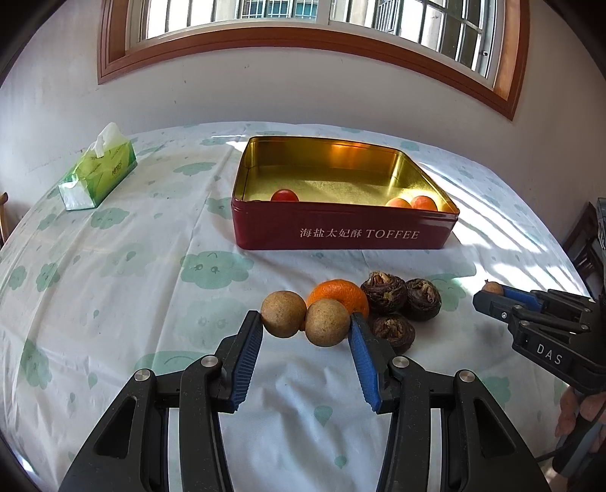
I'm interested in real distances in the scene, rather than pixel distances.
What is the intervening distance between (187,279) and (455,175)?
21.98 inches

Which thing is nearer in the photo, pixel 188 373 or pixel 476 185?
pixel 188 373

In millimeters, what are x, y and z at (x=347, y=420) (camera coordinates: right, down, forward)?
(27, 102, 117)

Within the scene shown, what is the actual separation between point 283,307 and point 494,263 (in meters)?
0.291

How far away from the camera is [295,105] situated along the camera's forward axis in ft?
1.904

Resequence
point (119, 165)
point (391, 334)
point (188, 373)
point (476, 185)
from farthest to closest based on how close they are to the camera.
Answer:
1. point (476, 185)
2. point (119, 165)
3. point (391, 334)
4. point (188, 373)

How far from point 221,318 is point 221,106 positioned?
665 mm

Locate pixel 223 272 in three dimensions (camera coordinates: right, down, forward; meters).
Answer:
(-0.069, 0.014, 0.188)

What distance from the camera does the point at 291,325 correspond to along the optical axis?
0.364ft

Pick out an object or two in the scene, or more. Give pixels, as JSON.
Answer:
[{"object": "green tissue pack", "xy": [99, 170]}, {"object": "orange mandarin", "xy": [338, 295]}]

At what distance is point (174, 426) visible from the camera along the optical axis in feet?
0.324

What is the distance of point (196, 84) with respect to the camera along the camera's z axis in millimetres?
499

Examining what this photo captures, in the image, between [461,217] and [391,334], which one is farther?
[461,217]

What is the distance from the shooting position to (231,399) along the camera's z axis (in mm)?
63

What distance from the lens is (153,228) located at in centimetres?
21.7

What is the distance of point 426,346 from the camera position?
156 mm

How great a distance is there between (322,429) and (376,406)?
0.075 meters

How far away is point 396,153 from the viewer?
32.6 centimetres
